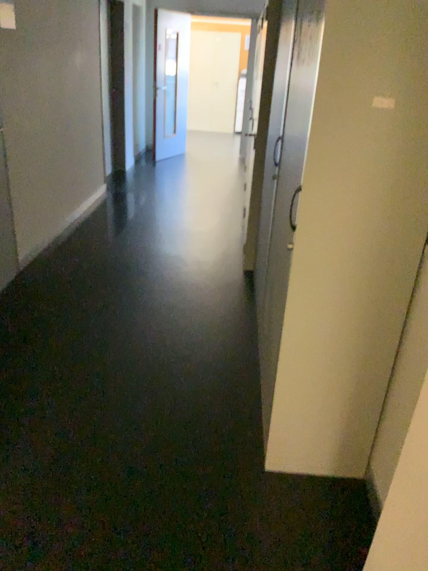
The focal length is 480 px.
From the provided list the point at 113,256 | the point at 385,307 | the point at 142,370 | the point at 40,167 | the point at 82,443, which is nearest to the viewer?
the point at 385,307

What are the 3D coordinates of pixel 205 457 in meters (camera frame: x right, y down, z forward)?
(-0.03, 0.74, 2.00)

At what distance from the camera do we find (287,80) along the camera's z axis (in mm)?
2076

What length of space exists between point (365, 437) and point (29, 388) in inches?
60.7

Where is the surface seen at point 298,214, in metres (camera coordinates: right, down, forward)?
(0.27, -0.21, 1.54)

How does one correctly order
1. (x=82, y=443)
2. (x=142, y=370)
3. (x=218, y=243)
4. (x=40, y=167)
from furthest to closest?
(x=218, y=243), (x=40, y=167), (x=142, y=370), (x=82, y=443)

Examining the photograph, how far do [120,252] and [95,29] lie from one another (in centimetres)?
235

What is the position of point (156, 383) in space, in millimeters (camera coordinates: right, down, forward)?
(-287, 525, 2412)

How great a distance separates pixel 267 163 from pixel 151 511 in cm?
209

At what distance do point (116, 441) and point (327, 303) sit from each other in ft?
3.61

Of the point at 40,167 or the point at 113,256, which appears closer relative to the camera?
the point at 40,167

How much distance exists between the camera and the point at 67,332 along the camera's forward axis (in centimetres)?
278

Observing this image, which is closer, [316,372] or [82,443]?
[316,372]

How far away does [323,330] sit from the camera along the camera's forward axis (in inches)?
64.6

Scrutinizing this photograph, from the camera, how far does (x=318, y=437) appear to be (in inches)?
72.8

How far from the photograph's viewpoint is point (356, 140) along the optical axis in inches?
54.3

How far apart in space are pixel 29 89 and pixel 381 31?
2734 millimetres

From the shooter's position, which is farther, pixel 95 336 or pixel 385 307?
pixel 95 336

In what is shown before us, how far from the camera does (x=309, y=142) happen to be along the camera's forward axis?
1.41 metres

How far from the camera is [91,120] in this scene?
190 inches

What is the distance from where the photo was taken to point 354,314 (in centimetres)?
161

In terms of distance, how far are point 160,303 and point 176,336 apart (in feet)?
1.36

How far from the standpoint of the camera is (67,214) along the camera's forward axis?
4.30 meters
